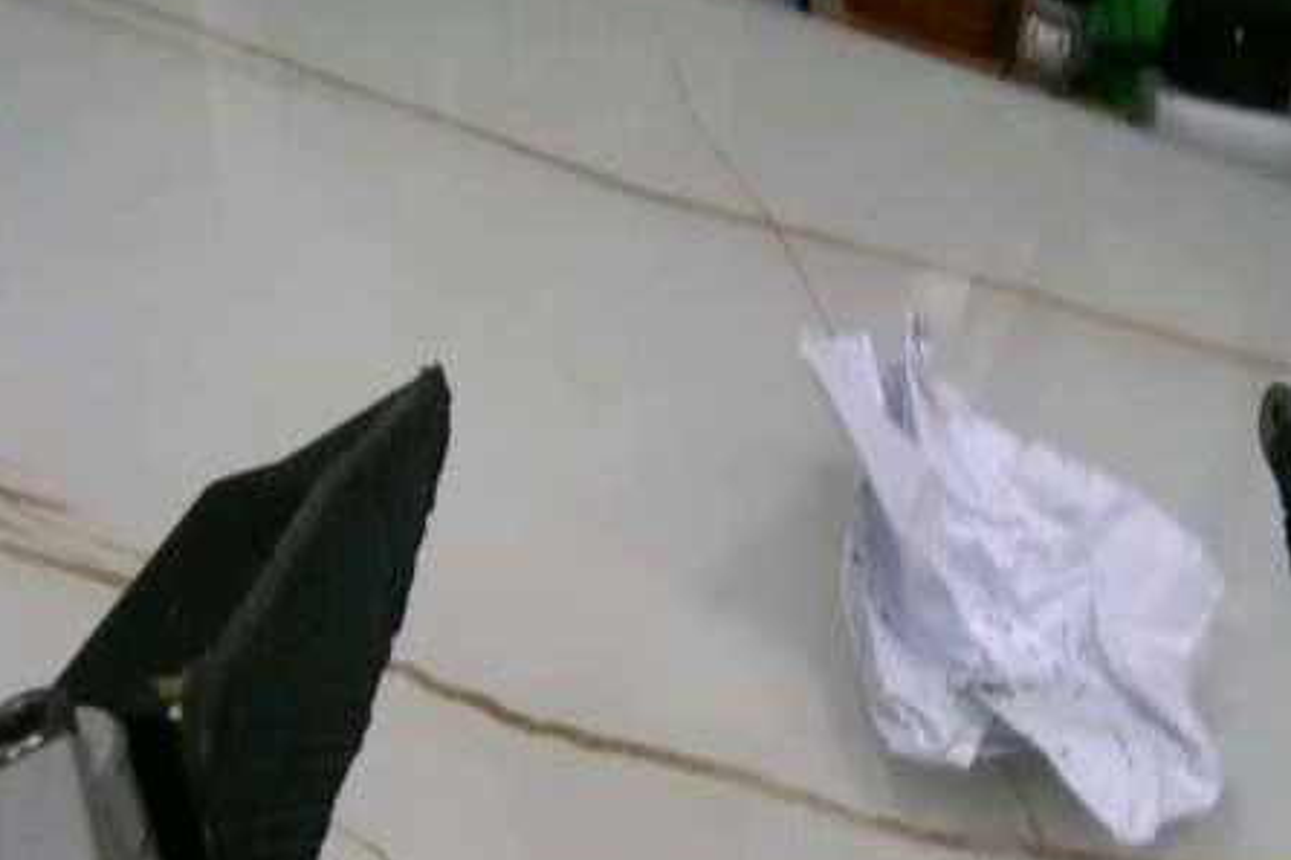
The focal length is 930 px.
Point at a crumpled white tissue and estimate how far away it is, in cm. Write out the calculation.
Pixel: (1020, 589)
Endpoints: (852, 611), (1205, 548)
Apparent span = √((1205 − 852)² + (611 − 548)²) = 359 px
True span ≈ 11.5 cm
Depth = focal length × true span / apparent span = 930 × 11.5 / 359 = 29.8 cm
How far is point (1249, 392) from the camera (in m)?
0.441
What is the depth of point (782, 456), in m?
0.370
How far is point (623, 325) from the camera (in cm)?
42.4
